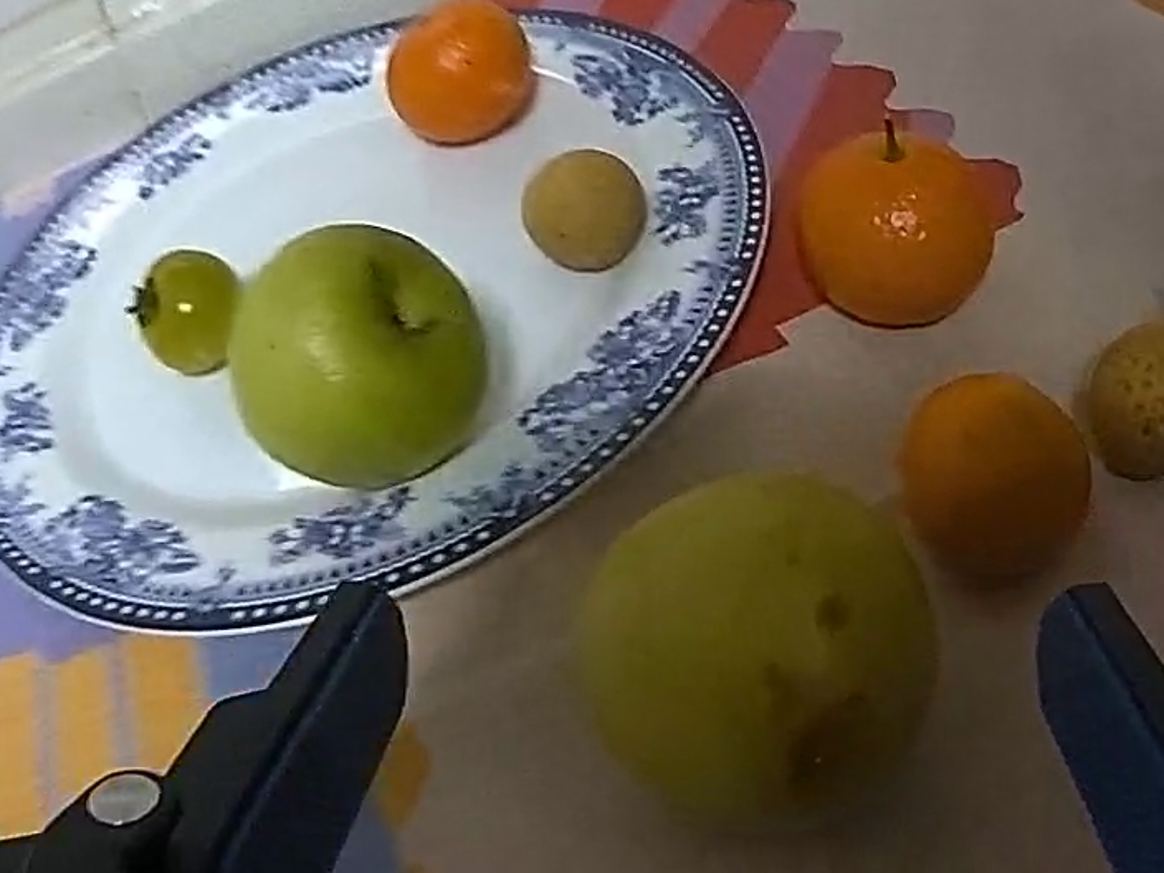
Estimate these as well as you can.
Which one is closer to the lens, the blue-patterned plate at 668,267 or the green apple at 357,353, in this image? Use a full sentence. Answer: Comparing the blue-patterned plate at 668,267 with the green apple at 357,353, the nearer to the camera is the green apple.
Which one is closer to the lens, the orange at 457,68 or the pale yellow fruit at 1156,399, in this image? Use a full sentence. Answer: Comparing the orange at 457,68 with the pale yellow fruit at 1156,399, the nearer to the camera is the pale yellow fruit.
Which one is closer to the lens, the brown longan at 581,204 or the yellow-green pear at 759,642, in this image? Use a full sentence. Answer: Comparing the brown longan at 581,204 with the yellow-green pear at 759,642, the nearer to the camera is the yellow-green pear.
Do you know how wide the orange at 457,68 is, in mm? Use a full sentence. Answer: Width-wise, the orange at 457,68 comes in at 40 millimetres.
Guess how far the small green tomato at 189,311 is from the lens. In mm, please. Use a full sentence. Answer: Looking through the camera, the small green tomato at 189,311 is about 209 millimetres away.
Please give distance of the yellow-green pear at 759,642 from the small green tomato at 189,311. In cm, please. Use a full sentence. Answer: Between the yellow-green pear at 759,642 and the small green tomato at 189,311, the distance is 16.2 centimetres.
